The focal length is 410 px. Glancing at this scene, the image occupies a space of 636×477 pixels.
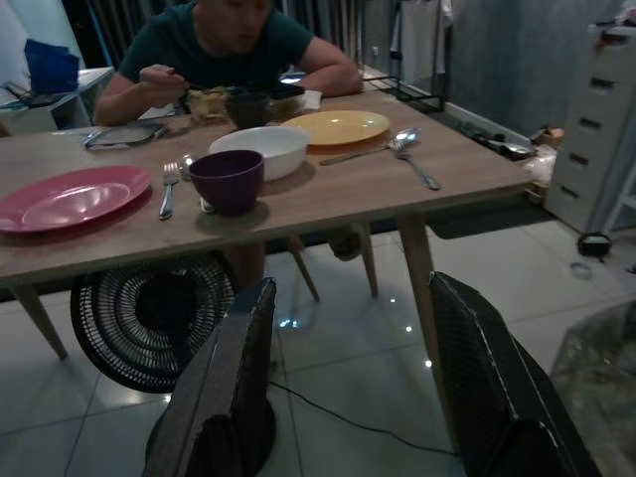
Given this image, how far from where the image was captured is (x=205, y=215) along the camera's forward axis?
56.4 centimetres

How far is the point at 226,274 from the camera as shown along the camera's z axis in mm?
818

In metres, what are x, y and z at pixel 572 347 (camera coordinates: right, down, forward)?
(0.451, 0.194, 0.718)

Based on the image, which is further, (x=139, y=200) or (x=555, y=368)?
(x=555, y=368)

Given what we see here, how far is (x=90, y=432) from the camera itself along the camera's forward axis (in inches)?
44.87

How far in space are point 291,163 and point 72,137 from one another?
696 millimetres

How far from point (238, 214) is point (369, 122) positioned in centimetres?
39.7

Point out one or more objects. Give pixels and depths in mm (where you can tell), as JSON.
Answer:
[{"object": "purple cup", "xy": [228, 181], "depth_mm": 498}, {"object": "seated person", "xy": [234, 49]}]

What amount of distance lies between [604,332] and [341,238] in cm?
68.5

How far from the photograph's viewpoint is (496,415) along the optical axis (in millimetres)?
70

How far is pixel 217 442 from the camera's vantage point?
6.8 centimetres

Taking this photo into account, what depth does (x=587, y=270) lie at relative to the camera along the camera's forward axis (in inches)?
60.45

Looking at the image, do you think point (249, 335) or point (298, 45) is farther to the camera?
point (298, 45)

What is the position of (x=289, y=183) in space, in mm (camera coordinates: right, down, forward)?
(-48, -85, 626)

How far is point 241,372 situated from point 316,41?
1.161 m

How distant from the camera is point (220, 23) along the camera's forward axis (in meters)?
0.957

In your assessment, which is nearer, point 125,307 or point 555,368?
point 555,368

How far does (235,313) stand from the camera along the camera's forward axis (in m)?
0.091
